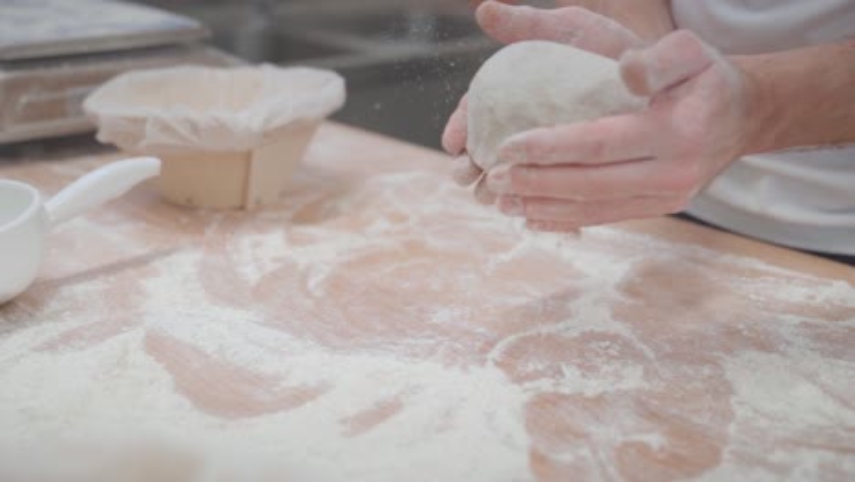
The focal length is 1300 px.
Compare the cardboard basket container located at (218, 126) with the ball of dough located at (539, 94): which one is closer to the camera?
The ball of dough.
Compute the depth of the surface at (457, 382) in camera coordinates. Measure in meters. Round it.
0.84 m.
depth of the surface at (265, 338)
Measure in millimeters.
894 mm.
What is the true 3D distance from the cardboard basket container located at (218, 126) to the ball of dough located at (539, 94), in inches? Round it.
12 in.
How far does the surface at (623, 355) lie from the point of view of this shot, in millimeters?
887 mm.
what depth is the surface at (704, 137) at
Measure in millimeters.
805 mm.
